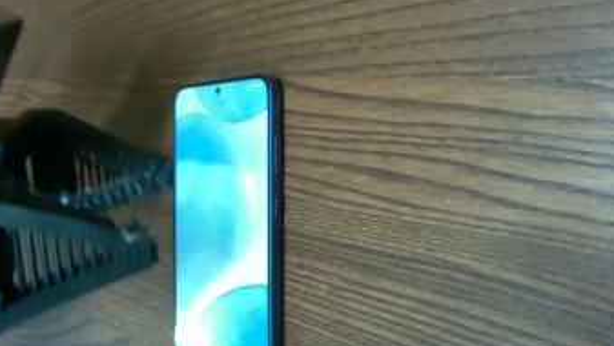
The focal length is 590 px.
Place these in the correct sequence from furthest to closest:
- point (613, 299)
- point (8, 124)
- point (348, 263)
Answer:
point (8, 124) → point (348, 263) → point (613, 299)

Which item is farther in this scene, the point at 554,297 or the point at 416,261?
the point at 416,261

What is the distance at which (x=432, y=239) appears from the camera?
23.7 centimetres

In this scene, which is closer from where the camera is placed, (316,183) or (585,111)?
(585,111)

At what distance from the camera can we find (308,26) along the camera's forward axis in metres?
0.28

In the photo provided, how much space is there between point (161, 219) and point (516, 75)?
0.718 ft

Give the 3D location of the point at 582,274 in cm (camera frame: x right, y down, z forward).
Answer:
(9.4, 3.4, 20.2)

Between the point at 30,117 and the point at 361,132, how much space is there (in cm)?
18.4

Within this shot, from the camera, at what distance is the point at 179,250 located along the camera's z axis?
1.069ft

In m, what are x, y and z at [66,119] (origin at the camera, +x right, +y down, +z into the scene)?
(-0.135, -0.030, 0.328)

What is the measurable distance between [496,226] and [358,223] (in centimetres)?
6.2

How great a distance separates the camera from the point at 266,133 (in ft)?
0.93

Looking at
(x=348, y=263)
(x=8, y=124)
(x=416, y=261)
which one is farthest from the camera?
(x=8, y=124)

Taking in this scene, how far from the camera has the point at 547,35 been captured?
8.23 inches

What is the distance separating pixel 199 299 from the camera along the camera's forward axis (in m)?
0.32

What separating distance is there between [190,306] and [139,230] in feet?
0.30

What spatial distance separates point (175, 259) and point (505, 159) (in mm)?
190

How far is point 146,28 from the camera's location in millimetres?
359

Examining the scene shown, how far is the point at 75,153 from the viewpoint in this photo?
32.5cm

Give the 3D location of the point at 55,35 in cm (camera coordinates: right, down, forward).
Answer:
(-18.6, -10.1, 43.2)

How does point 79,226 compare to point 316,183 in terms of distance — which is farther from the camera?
point 316,183

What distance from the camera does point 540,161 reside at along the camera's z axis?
0.691 ft

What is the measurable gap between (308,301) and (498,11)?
0.15 metres
